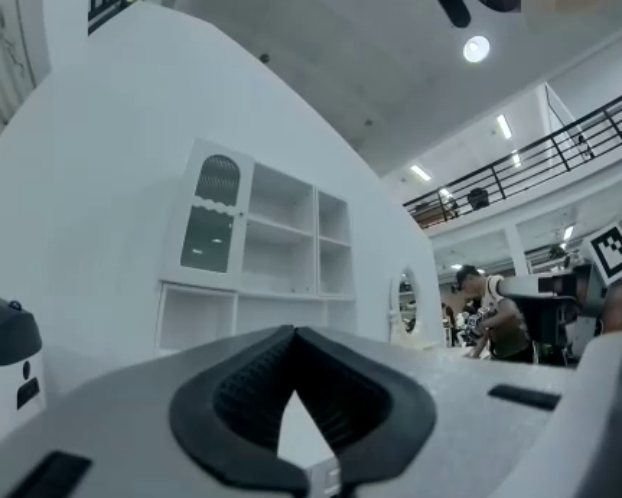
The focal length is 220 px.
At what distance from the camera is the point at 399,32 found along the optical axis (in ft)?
9.218

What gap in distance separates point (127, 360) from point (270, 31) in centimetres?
520.1

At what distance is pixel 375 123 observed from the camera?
5.098m

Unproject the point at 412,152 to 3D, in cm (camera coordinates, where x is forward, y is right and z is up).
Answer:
(504.7, 265.2, 243.8)

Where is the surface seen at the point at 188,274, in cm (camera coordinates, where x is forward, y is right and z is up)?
(70.5, -43.1, -10.0)

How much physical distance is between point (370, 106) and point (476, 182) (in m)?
3.203

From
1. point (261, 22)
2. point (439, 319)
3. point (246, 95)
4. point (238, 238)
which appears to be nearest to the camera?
point (238, 238)

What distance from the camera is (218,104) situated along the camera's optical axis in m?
1.220

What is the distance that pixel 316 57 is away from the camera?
138.87 inches

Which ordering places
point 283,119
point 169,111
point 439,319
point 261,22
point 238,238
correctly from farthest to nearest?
point 261,22 > point 439,319 > point 283,119 > point 169,111 > point 238,238

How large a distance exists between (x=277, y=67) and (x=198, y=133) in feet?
13.599

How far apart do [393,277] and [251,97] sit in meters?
1.978

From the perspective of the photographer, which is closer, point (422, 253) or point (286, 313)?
point (286, 313)

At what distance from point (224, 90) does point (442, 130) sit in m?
5.179

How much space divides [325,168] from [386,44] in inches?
150.04

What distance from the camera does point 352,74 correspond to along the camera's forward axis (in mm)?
3870

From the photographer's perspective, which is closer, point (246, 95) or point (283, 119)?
point (246, 95)

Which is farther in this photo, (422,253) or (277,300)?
(422,253)

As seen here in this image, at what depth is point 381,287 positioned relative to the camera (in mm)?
1823

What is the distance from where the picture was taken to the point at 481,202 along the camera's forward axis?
453.6cm

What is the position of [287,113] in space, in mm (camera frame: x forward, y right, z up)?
(1657, -188, 1173)

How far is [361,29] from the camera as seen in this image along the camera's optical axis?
9.456ft

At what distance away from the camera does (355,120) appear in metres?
5.075
